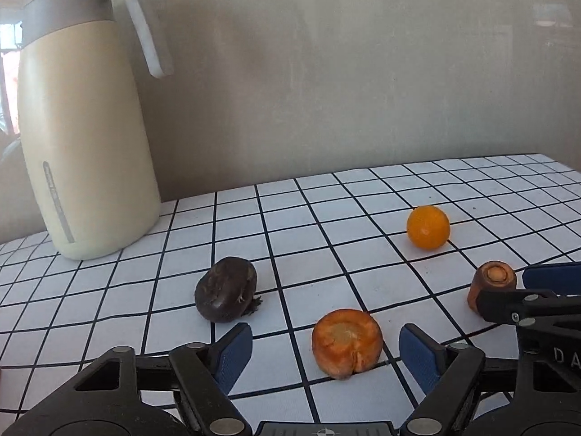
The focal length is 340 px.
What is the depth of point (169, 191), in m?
0.39
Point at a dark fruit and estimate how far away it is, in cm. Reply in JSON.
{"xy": [225, 292], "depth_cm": 18.8}
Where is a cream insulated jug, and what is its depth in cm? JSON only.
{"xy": [84, 143], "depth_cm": 21.9}
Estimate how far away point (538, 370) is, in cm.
7.9
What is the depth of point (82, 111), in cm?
20.7
